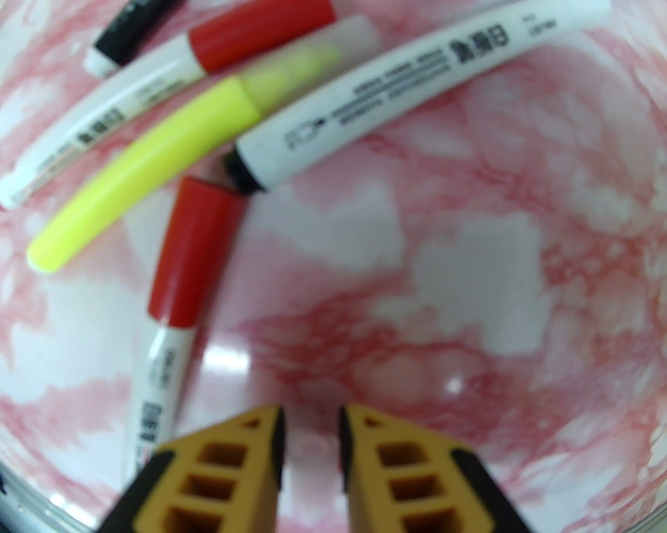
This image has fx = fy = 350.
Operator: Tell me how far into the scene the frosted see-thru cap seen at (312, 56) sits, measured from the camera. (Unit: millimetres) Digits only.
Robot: 76
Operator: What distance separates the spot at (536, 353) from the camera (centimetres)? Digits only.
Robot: 8.5
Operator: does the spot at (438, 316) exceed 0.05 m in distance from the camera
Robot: Yes.
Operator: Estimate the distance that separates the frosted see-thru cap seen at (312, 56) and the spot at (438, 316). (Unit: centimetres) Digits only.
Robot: 7.5
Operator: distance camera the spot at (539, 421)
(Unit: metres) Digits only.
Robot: 0.087
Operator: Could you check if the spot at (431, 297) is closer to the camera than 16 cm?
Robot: Yes.
